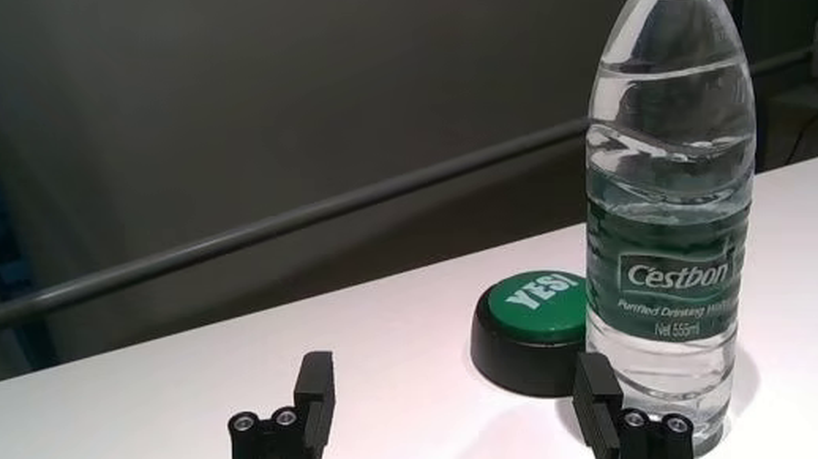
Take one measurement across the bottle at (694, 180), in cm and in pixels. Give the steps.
Real size: about 6.0 cm
Opposite edges: (587, 178), (753, 182)
Size in pixels = sqrt((753 - 587)^2 + (182 - 178)^2) = 166 px
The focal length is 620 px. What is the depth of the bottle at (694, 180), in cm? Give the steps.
Depth = focal length * real size / size in pixels = 620 * 6.0 / 166 = 22.4 cm
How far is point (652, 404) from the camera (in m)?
0.260
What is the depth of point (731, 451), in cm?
27.3
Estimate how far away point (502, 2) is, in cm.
93.0
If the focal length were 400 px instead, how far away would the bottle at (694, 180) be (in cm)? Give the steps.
Depth = focal length * real size / size in pixels = 400 * 6.0 / 166 = 14.5 cm
